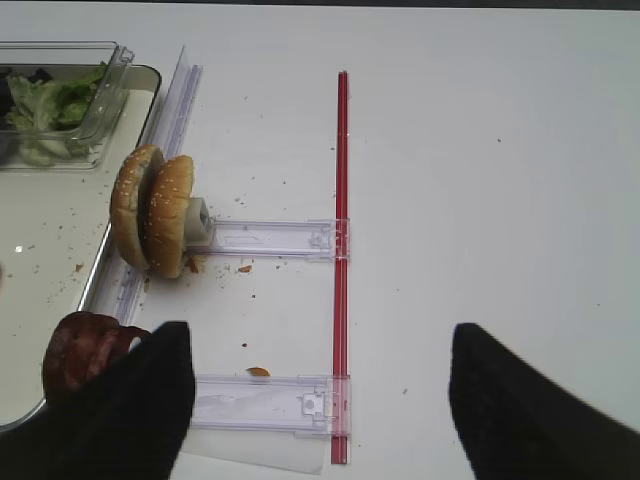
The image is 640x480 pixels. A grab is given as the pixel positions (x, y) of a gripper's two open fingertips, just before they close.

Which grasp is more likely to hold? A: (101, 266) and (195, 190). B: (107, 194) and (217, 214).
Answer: B

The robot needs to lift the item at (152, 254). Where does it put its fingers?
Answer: [[98, 235], [202, 165]]

